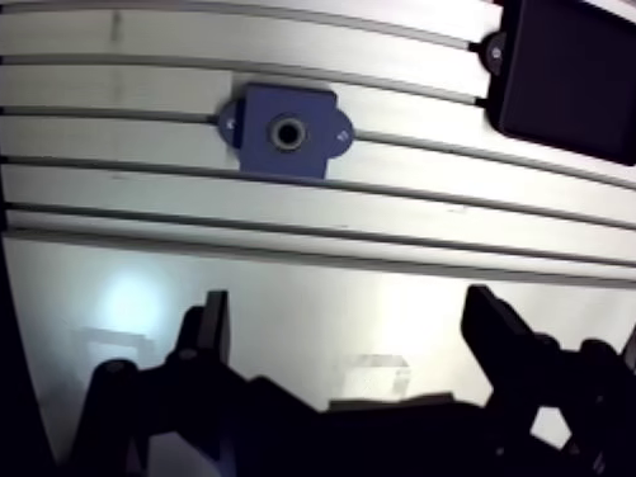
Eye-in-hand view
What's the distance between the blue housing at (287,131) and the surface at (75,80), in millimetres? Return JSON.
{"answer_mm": 196}

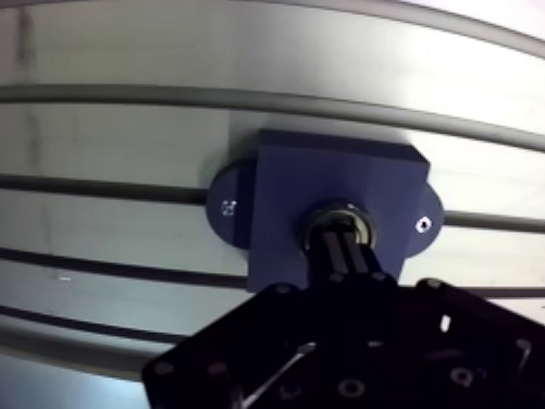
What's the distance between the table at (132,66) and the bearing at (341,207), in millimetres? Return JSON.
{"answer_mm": 113}

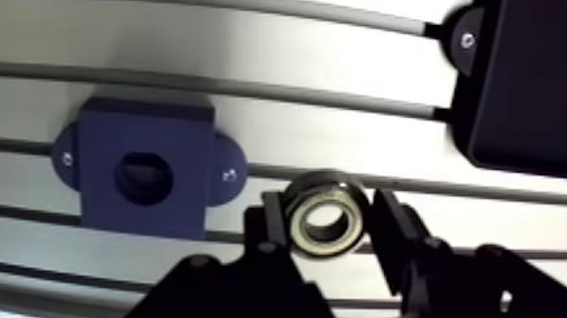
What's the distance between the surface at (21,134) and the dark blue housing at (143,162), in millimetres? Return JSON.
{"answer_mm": 82}

